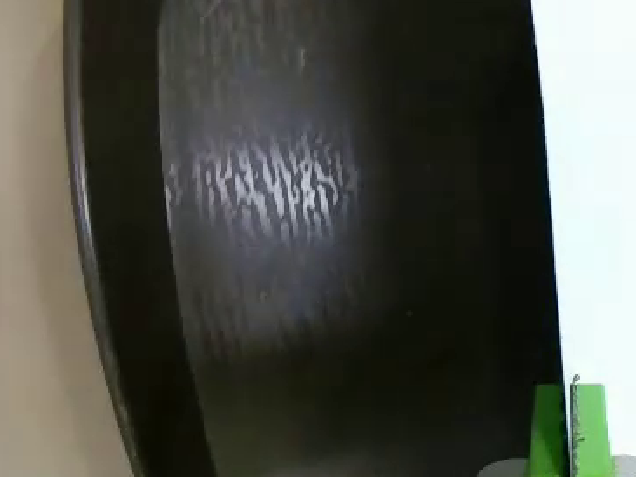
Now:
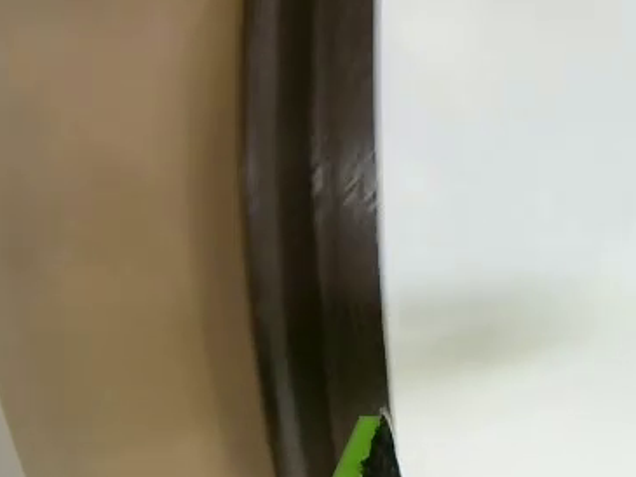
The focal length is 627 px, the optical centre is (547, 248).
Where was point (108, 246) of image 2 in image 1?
out of view
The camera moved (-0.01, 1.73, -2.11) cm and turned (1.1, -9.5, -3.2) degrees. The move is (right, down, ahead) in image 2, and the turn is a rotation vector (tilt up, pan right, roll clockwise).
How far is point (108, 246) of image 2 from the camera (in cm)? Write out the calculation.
Match in image 1: out of view, so can't triangulate
Estimated depth ~ 13.8 cm
